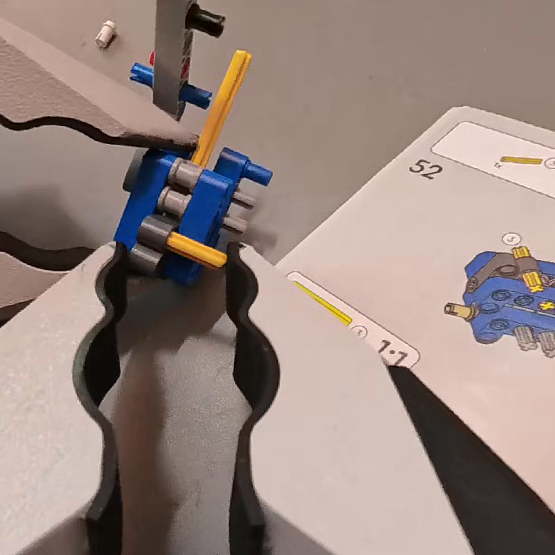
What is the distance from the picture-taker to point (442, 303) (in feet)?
0.536

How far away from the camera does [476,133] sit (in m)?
0.200

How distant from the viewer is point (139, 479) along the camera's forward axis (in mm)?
151

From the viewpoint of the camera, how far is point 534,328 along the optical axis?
0.155 m

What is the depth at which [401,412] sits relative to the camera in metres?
0.088

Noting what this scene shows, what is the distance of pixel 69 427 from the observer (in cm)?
7.6
